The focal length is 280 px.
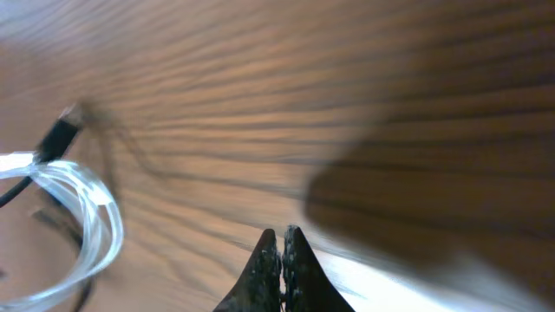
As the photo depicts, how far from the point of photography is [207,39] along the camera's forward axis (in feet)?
0.413

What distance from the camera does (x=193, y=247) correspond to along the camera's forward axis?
148mm

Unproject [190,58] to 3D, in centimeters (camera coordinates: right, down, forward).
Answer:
(-4.0, -4.6, 13.4)

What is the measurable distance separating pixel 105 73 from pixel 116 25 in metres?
0.032

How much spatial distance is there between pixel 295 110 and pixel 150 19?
0.333 feet

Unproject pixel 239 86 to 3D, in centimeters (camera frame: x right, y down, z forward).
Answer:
(-1.5, -2.9, 11.8)

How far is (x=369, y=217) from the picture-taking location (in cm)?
9.3

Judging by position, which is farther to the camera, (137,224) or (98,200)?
(98,200)

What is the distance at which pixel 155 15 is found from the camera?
14.5 centimetres

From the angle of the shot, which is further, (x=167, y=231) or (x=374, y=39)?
(x=167, y=231)

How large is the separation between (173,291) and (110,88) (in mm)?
132

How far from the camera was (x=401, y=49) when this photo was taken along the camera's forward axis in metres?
0.082

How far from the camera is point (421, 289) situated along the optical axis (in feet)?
0.283

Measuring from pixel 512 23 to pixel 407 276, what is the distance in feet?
0.246

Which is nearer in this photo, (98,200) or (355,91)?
(355,91)

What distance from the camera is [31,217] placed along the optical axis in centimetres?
29.9

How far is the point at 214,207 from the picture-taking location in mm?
136
